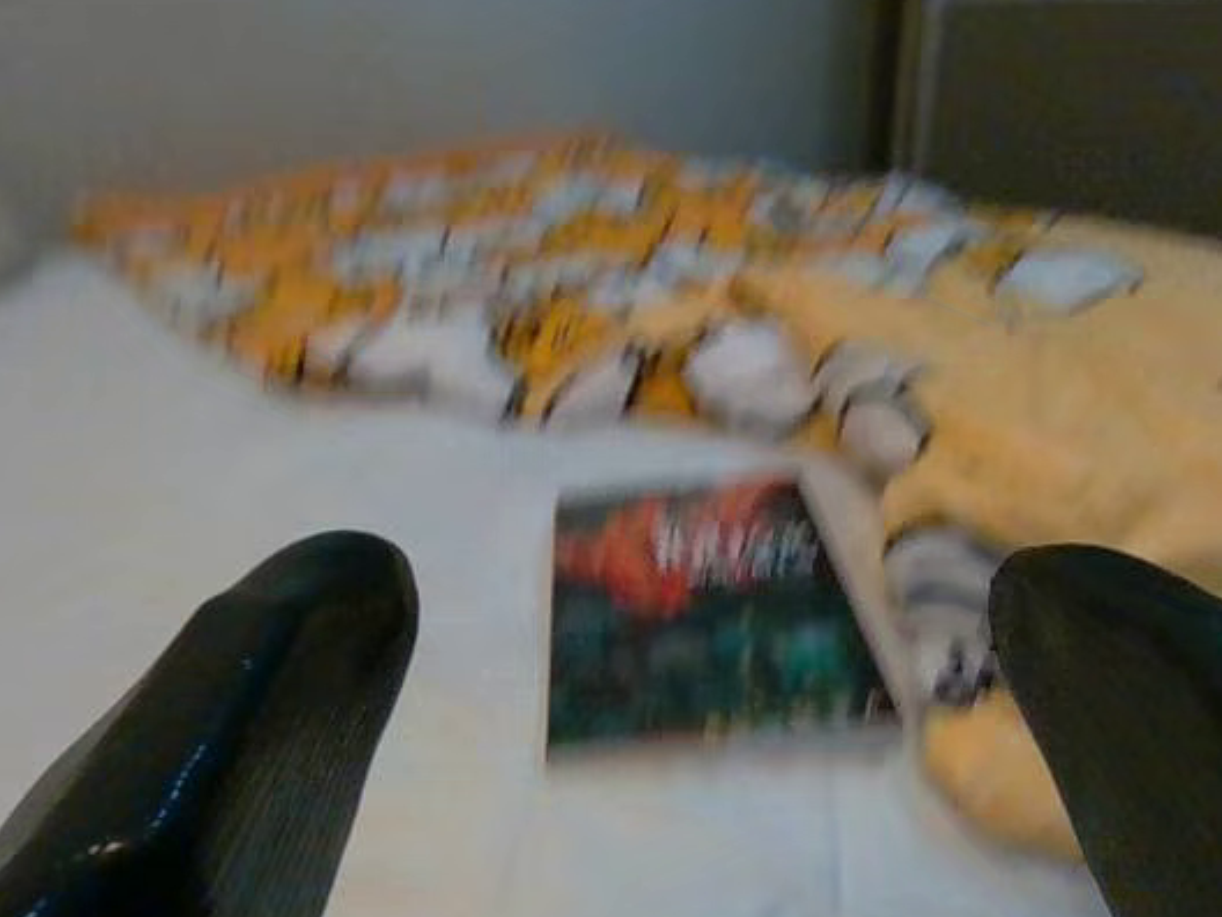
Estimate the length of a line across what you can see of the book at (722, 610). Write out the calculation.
Physical size ≈ 13.9 cm
Edges: (551, 630), (848, 597)
Apparent size = √((848 − 551)² + (630 − 597)²) = 299 px
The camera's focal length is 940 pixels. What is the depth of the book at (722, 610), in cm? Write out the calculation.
Depth = focal length × physical size / apparent size = 940 × 13.9 / 299 = 43.7 cm
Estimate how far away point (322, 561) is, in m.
0.088
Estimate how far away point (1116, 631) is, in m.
0.081
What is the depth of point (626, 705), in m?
0.391
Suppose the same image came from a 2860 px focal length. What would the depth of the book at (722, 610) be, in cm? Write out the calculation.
Depth = focal length × physical size / apparent size = 2860 × 13.9 / 299 = 133.0 cm
